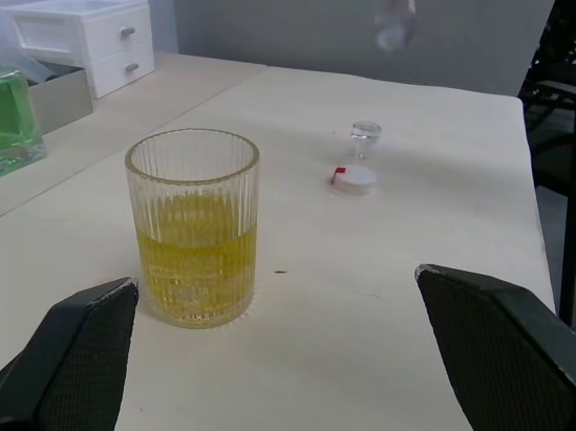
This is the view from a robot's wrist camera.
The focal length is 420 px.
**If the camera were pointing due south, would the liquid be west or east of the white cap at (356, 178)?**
East.

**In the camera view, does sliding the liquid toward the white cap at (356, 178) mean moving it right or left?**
Right.

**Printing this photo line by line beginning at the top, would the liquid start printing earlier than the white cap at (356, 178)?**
No.

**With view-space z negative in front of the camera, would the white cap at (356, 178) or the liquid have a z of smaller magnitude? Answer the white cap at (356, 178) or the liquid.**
The liquid.

